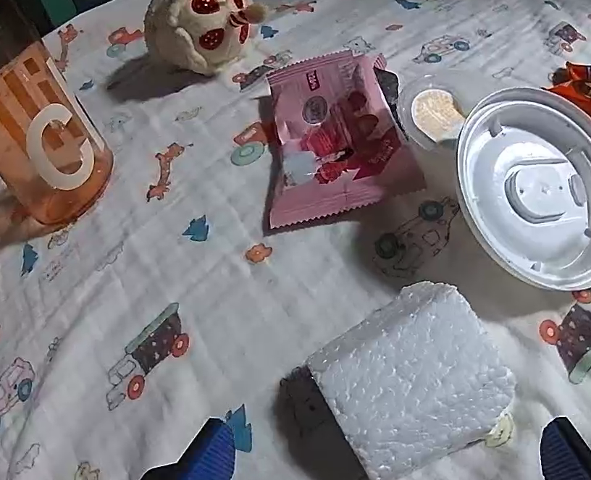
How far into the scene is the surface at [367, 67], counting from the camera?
25.4 cm.
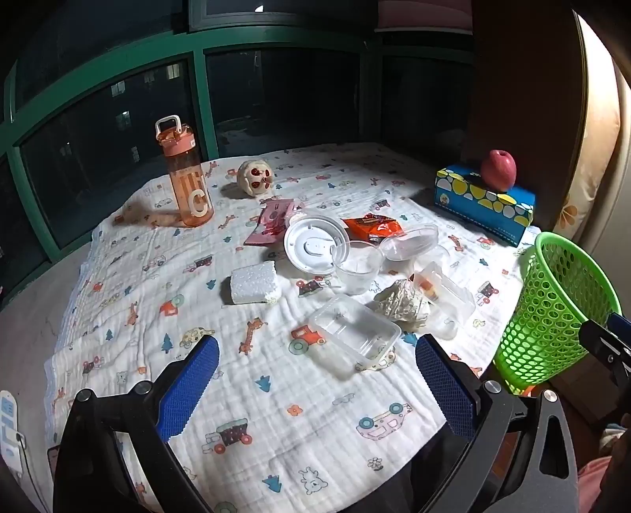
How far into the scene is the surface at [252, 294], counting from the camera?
30.4 cm.
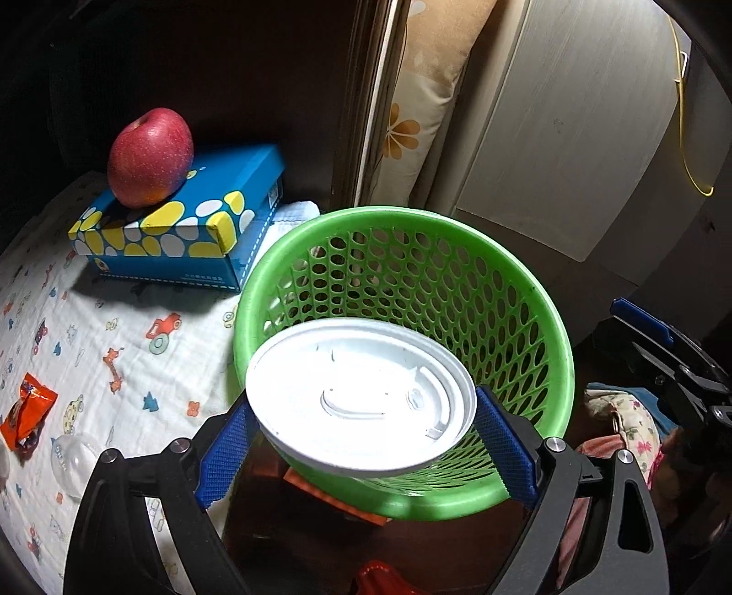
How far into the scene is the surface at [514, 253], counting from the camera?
58.8 cm.
